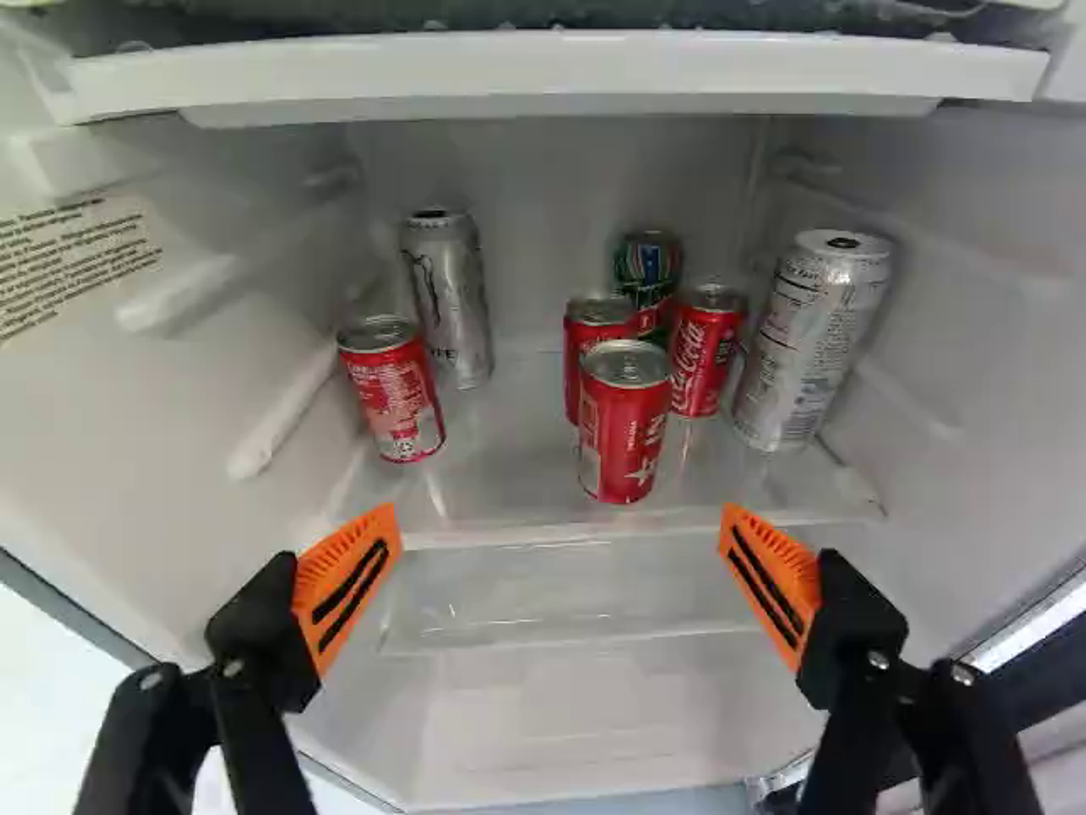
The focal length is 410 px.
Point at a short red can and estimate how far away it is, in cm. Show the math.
Position in the image: (392, 403)
Endpoints: (368, 318), (424, 457)
Size in pixels = √((424 − 368)² + (457 − 318)²) = 150 px
True size ≈ 10.9 cm
Distance from the camera = focal length × true size / size in pixels = 410 × 10.9 / 150 = 29.8 cm
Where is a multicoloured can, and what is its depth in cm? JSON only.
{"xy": [649, 265], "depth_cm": 37.8}
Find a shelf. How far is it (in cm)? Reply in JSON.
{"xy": [511, 474], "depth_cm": 32.7}
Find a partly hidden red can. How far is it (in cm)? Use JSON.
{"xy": [581, 328], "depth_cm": 29.6}
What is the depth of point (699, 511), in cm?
29.1
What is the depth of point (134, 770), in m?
0.08
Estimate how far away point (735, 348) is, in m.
0.33
